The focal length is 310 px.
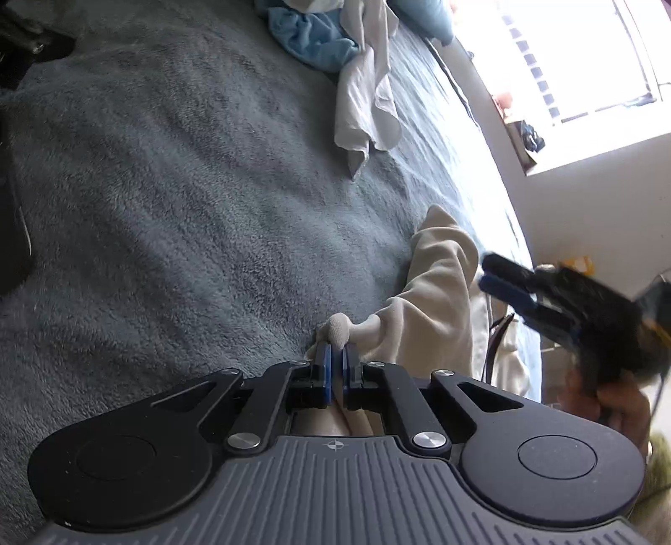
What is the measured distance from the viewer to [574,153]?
1.629m

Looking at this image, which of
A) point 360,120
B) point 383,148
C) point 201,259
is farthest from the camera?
point 383,148

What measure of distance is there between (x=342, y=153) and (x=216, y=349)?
0.639ft

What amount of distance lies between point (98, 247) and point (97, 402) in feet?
0.194

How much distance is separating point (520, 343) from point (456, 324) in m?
0.593

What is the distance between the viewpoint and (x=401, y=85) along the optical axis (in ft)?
1.515

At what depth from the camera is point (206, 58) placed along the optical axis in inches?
6.24

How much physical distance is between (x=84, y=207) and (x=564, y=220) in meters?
2.462

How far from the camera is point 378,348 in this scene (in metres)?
0.178

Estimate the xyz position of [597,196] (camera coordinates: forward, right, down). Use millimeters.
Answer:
(1585, 1823, -562)

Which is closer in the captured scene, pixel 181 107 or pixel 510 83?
pixel 181 107

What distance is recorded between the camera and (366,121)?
268mm

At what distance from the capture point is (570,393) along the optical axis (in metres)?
0.194

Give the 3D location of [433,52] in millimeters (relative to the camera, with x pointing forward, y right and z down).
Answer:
(953, 376, -872)

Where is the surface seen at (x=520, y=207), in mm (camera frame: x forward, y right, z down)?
(1908, 1289, -491)

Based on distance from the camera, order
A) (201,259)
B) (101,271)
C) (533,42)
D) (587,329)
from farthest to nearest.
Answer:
(533,42) → (587,329) → (201,259) → (101,271)

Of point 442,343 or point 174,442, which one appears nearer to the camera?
point 174,442

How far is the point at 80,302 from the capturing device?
88mm

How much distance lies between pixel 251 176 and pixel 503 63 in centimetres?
273.7

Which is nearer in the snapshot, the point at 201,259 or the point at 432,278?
the point at 201,259

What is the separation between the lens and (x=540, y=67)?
1.725 meters

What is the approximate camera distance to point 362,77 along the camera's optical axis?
275mm

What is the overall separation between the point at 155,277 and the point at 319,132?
18.0cm
